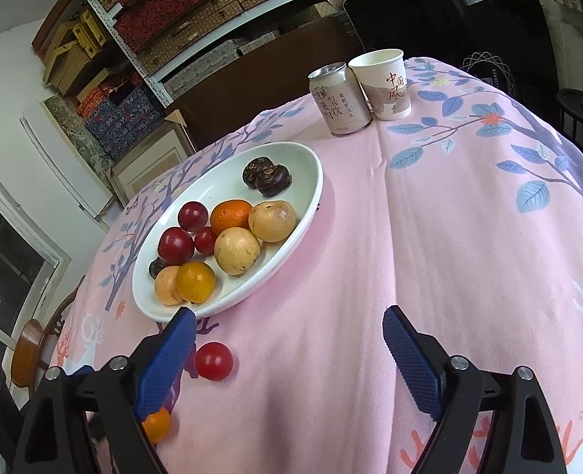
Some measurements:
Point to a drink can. <338, 100>
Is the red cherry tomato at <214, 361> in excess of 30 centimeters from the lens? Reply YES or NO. NO.
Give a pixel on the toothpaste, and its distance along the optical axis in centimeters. Not found.
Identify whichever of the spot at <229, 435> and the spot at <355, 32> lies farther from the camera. spot at <355, 32>
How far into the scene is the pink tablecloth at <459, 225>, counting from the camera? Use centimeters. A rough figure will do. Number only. 16
